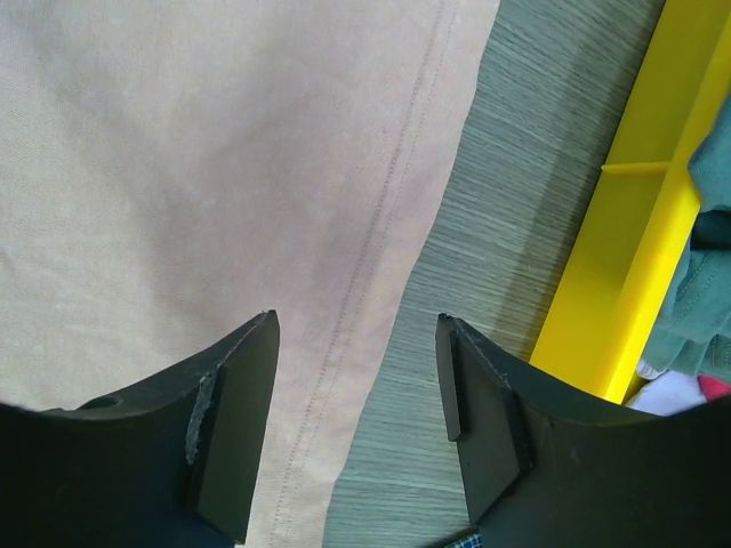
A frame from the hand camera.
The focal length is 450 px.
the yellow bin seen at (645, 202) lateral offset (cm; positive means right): 12.6
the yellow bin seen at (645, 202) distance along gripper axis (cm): 6.8
